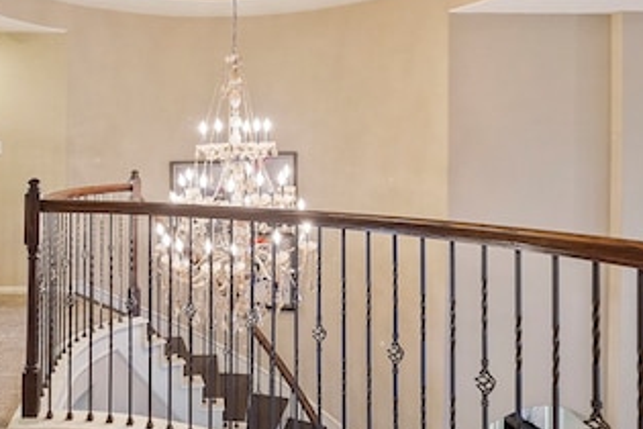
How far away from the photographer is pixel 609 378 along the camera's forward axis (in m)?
5.69

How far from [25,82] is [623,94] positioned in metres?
5.32

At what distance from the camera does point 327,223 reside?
2203 mm

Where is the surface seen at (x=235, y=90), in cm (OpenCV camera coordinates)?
(-61, -87, 420)

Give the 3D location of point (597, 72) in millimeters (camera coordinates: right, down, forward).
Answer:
(2273, -1230, 5586)

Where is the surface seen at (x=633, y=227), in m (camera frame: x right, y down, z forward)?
(2.49, 0.07, 5.58)

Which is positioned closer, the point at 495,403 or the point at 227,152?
the point at 227,152

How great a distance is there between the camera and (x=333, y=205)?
243 inches

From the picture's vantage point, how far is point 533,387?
5756 mm

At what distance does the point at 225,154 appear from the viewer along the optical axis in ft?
13.1

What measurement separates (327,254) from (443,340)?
1.40 m

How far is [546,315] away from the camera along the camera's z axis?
221 inches

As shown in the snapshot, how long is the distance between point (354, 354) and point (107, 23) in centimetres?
401

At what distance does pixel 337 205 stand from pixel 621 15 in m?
2.86

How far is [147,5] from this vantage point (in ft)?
18.2

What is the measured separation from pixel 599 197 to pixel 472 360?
5.75ft

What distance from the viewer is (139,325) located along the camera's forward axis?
5011 millimetres

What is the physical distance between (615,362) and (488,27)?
291cm

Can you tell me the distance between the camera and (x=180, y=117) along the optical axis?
19.8ft

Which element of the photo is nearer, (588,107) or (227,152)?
(227,152)
